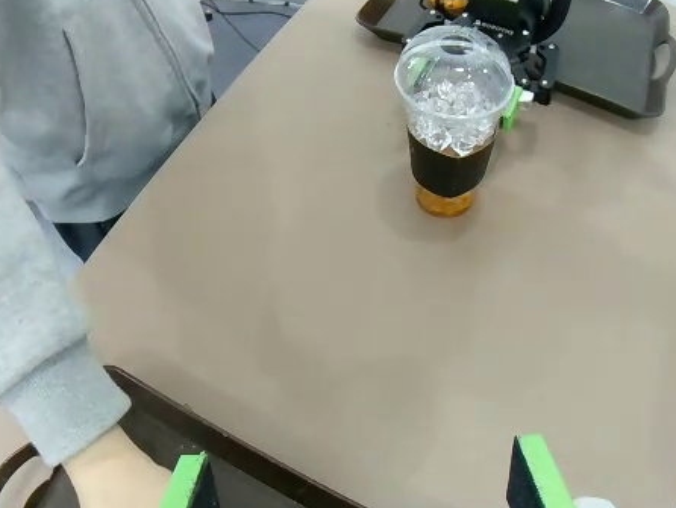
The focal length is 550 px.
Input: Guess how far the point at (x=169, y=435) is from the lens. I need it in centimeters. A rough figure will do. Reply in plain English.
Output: The distance between the lens and the point at (x=169, y=435) is 42 cm.
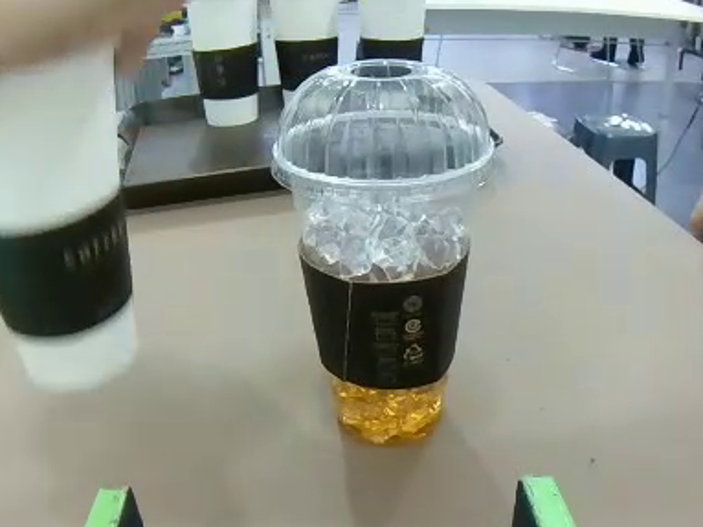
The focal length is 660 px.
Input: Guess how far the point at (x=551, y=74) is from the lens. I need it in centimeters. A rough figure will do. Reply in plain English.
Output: The distance between the lens and the point at (x=551, y=74) is 454 cm.
